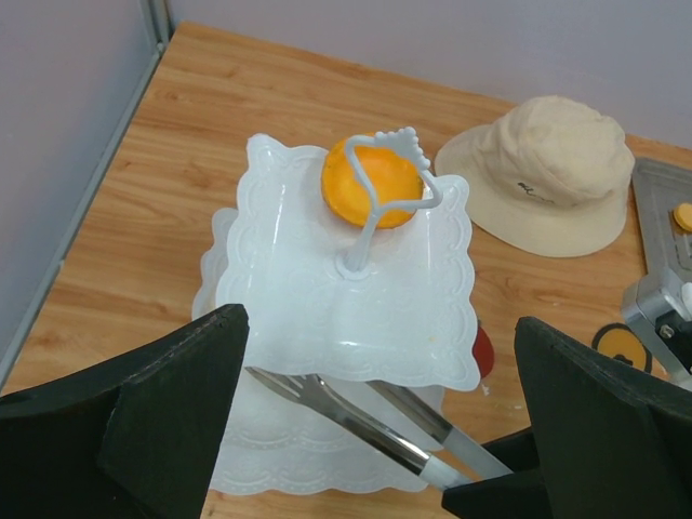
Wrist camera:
Query: distance from camera to the round orange pastry @ x=391, y=172? I need it in centimeters. Just the number.
Result: 27.6
Query: Lateral shift needed to align the end effector with the round orange pastry @ x=391, y=172? I need it in centimeters. Just the number. Use signs: + is right.
Result: 0.4
